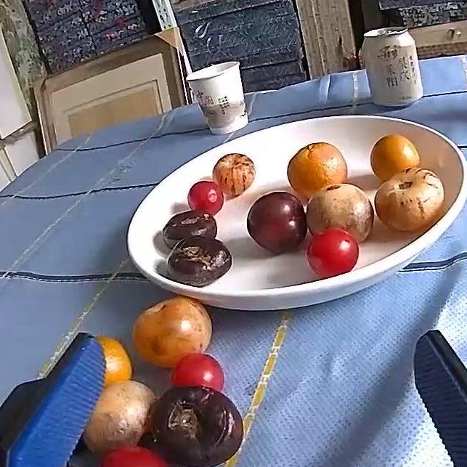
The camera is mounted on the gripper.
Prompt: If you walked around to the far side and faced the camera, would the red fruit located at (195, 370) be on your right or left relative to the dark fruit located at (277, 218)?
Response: right

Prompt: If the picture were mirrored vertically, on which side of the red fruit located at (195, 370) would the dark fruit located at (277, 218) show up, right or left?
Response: right

